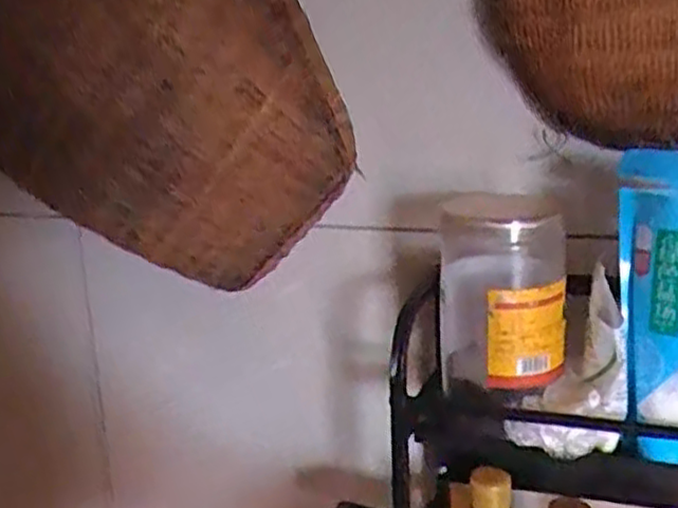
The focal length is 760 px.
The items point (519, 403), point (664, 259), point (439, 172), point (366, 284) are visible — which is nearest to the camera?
point (664, 259)

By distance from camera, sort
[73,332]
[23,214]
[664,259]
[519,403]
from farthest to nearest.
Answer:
[73,332] > [23,214] > [519,403] > [664,259]

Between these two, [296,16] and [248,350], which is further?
[248,350]

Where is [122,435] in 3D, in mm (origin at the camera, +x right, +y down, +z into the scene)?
(-250, 211, 894)

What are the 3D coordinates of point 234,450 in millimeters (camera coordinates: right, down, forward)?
(-109, 206, 800)

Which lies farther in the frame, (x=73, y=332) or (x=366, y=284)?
(x=73, y=332)

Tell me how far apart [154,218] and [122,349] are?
254mm

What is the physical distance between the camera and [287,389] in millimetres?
757

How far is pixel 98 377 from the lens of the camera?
89.6cm

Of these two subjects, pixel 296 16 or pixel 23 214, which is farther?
pixel 23 214

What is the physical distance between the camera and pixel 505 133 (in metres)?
0.60

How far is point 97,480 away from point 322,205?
0.50 m

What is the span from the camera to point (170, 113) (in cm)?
61.1

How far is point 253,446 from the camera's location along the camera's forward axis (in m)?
0.79

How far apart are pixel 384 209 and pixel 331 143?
0.08m

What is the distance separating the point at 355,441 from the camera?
2.392 feet

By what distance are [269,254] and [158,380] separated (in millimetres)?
239

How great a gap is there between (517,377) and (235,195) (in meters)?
0.28

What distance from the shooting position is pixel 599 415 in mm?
478

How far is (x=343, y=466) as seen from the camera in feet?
2.40

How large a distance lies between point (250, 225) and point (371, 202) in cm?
10.6

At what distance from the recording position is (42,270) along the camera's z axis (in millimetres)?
847

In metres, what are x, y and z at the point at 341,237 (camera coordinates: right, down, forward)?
(0.002, -0.015, 0.669)
